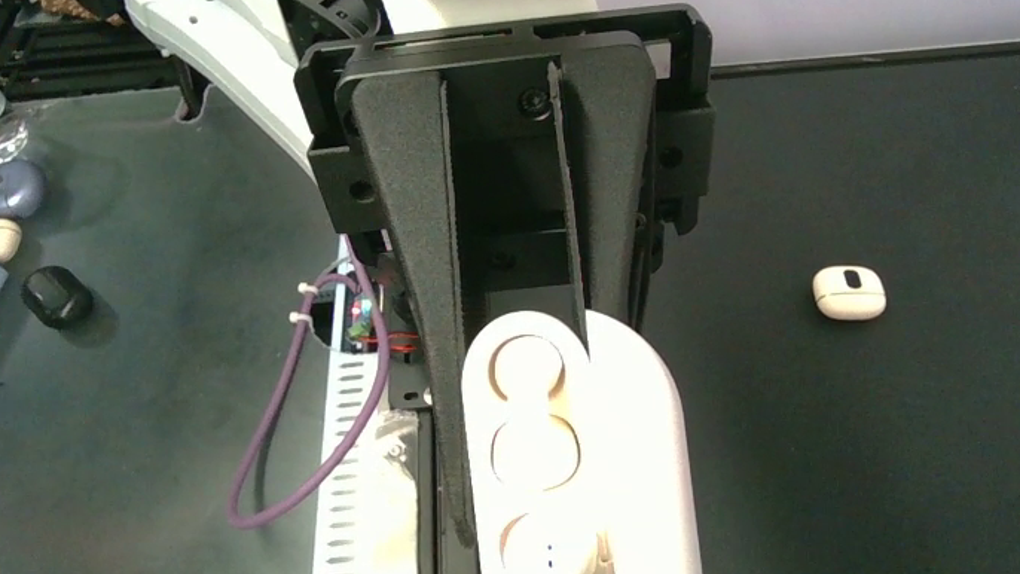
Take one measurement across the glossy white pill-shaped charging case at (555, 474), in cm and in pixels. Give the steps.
True size ≈ 3.6 cm
Opposite edges: (470, 484), (688, 460)
Size in pixels = √((688 - 470)² + (484 - 460)²) = 219 px
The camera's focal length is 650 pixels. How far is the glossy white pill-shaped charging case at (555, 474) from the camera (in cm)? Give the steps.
Distance = focal length × true size / size in pixels = 650 × 3.6 / 219 = 10.7 cm
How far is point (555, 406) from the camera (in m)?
0.112
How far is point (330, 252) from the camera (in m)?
0.562
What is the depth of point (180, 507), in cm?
44.8
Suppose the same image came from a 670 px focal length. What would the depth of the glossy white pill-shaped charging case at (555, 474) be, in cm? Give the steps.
Distance = focal length × true size / size in pixels = 670 × 3.6 / 219 = 11.0 cm
